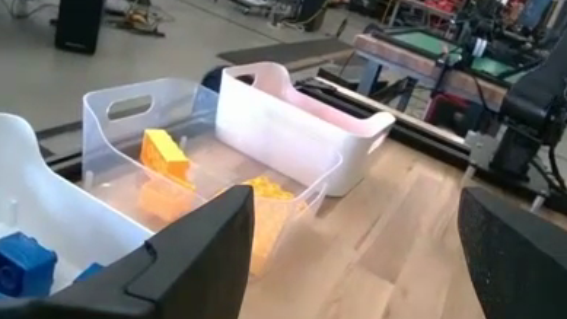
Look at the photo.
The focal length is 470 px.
- How far do I need to slide sideways to line up with the blue block located at (19, 260)? Tell me briefly.
- Approximately 17.1 centimeters left.
- Compute the depth of the blue block located at (19, 260) in camera coordinates. Tell me briefly.
- Around 24.8 centimeters.
- For the gripper to line up with the blue block located at (19, 260), what vertical move in the end effector's frame is needed? Tell me briefly.
- 9.5 centimeters down.
